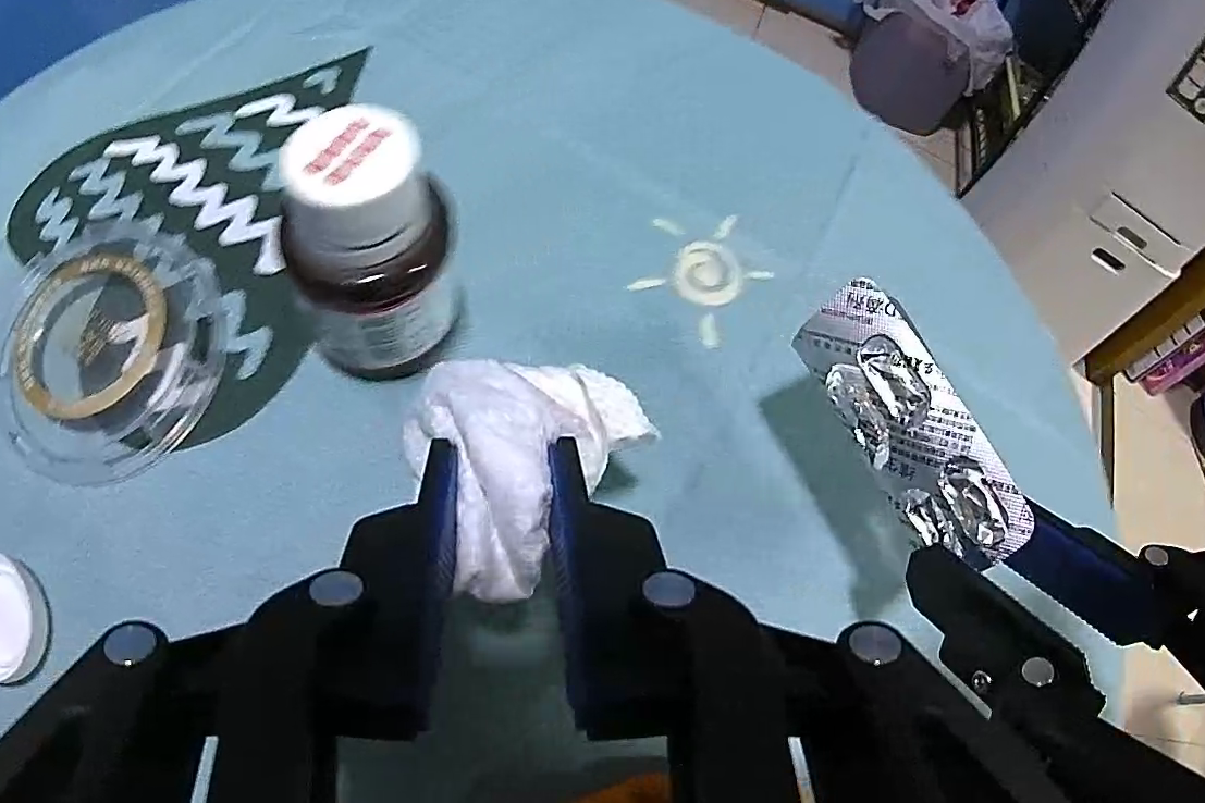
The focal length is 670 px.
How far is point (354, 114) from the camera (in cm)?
14.3
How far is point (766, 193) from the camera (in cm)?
22.9
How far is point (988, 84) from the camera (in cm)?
101.0
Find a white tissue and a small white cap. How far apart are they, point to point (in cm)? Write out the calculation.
White tissue: at (502, 414), depth ≈ 11.6 cm
Small white cap: at (356, 197), depth ≈ 13.3 cm
Difference across the image ≈ 5.1 cm
Depth difference = 13.3 − 11.6 = 1.7 cm
Distance = √(difference across the image² + depth difference²) = √(5.1² + 1.7²) = 5.4 cm
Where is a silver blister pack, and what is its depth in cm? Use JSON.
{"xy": [943, 478], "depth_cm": 12.3}
